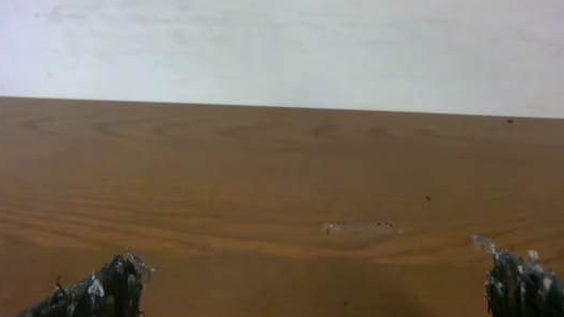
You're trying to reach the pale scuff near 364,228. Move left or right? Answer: right
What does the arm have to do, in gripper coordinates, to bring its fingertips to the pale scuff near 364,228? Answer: 5.8 cm right, 14.0 cm down, 22.7 cm forward
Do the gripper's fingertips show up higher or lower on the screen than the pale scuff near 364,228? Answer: lower
